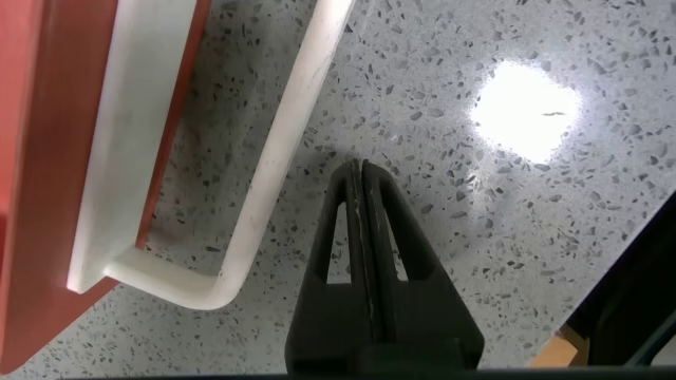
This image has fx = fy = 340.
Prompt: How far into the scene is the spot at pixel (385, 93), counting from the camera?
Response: It's 13.0 cm away.

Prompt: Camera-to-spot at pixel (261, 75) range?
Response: The depth is 13.5 cm.

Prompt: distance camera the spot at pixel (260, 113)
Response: Estimated at 13.9 cm.

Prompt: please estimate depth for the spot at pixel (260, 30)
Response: It's 13.0 cm away.

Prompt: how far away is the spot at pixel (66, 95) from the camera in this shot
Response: I'd estimate 8.1 cm.

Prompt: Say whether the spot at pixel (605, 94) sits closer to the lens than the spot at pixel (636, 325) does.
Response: yes

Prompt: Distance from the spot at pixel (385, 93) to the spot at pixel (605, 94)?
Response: I'd say 7.9 cm.

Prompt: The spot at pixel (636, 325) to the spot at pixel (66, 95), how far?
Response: Somewhere around 30.3 cm.

